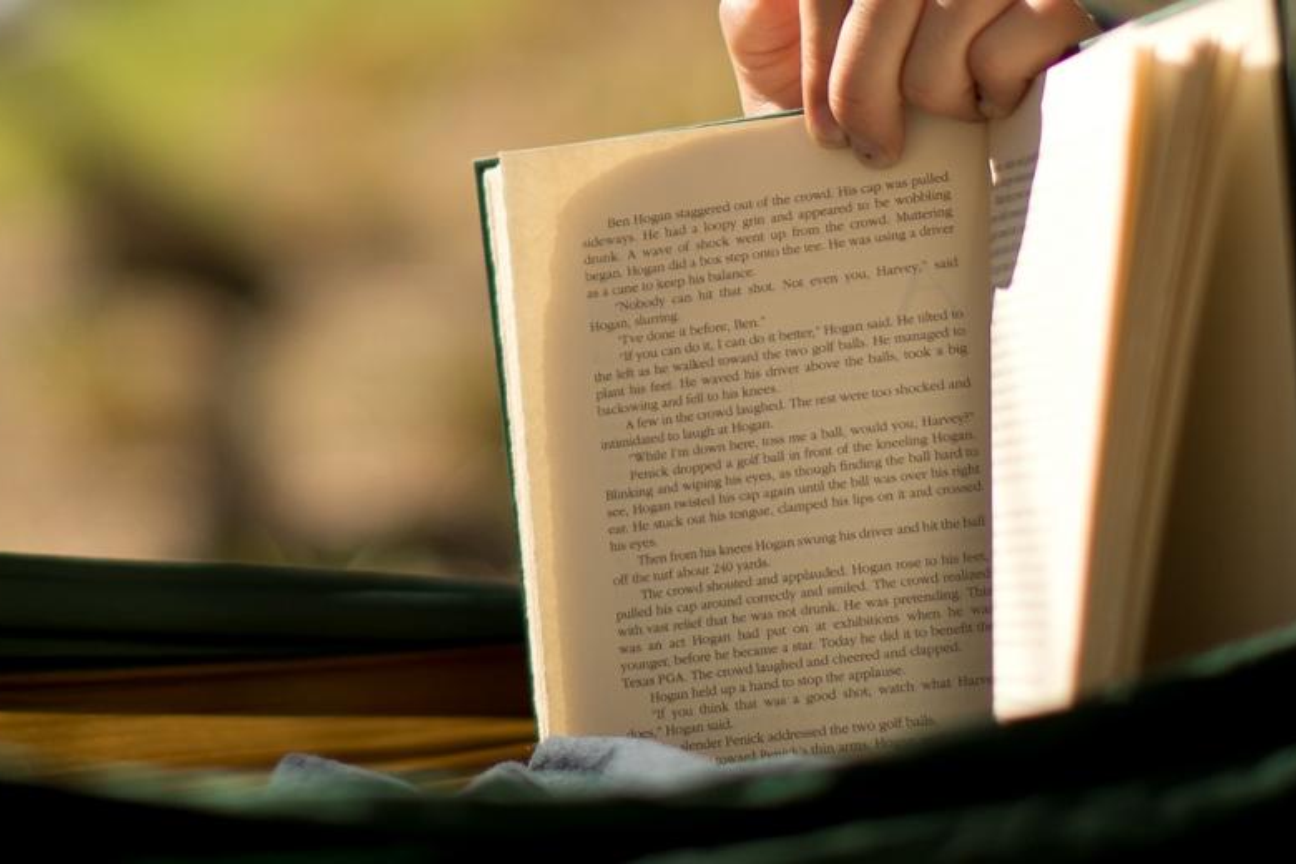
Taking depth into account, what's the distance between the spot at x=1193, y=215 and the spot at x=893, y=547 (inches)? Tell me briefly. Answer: The distance of the spot at x=1193, y=215 from the spot at x=893, y=547 is about 5 in.
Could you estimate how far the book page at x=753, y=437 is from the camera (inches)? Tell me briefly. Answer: The distance from the camera to the book page at x=753, y=437 is 26 in.
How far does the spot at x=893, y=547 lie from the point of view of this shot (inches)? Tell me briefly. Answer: The spot at x=893, y=547 is at a depth of 26 in.
